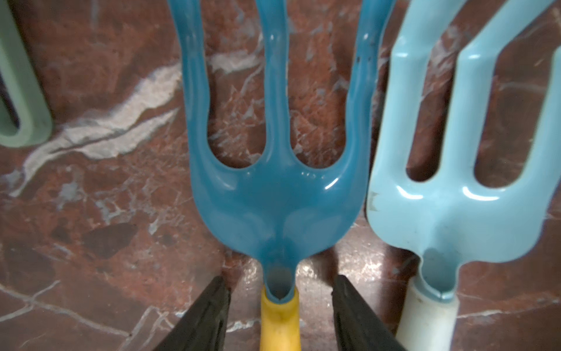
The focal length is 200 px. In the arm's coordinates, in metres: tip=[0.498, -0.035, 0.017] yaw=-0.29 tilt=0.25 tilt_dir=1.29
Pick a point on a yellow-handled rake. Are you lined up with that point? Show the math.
Yellow-handled rake: at (276, 198)
Where the gripper would land: (279, 285)
Gap right in the image ≈ -0.002 m
Gap up in the image ≈ 0.044 m
Image right, in the arm's axes = (cos(yaw), sin(yaw)) = (cos(-0.29), sin(-0.29)) = (0.958, -0.286)
Image up, in the arm's axes = (-sin(yaw), cos(yaw)) = (0.286, 0.958)
Move = gap right · image right + gap up · image up = -0.002 · (0.958, -0.286) + 0.044 · (0.286, 0.958) = (0.011, 0.043) m
Target = tip + move = (0.498, -0.035) + (0.011, 0.043) = (0.509, 0.008) m
Distance to move = √(0.011² + 0.043²) = 0.044 m
Lined up (within 0.02 m)? 0.044 ≥ 0.02, so no
